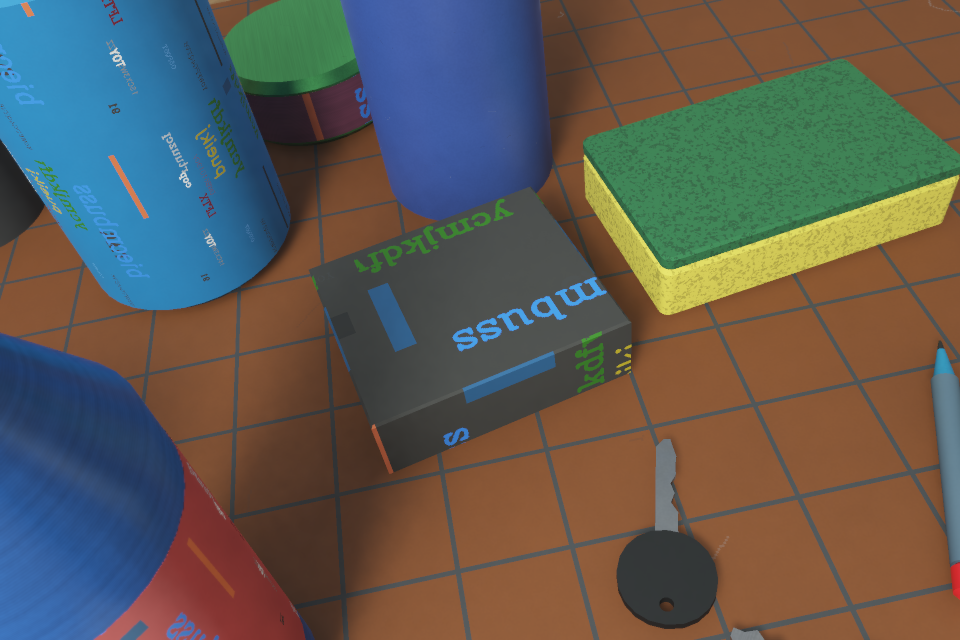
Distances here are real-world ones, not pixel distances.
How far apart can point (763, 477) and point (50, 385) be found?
0.199m

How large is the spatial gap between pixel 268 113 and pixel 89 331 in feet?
0.404

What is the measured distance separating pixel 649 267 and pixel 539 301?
4.6 cm

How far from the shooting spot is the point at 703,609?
0.752 ft

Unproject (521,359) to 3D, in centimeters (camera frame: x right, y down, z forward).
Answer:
(1.3, 1.2, 26.2)

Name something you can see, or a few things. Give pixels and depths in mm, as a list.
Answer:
- key (666, 562): 239 mm
- can (300, 72): 374 mm

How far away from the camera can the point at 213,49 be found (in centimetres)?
28.6

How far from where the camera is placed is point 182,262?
312 mm

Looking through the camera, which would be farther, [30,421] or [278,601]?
[278,601]

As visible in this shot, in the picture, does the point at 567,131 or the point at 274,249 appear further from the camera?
the point at 567,131

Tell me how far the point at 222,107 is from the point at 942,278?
259 mm

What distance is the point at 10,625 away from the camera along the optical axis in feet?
0.432

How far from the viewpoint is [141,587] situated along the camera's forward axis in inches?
5.87

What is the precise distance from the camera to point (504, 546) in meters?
0.252

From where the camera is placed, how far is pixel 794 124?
31.5cm

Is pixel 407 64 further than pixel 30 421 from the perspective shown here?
Yes

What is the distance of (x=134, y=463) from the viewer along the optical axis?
146 mm

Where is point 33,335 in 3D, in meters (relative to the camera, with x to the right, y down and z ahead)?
(-0.178, 0.006, 0.337)
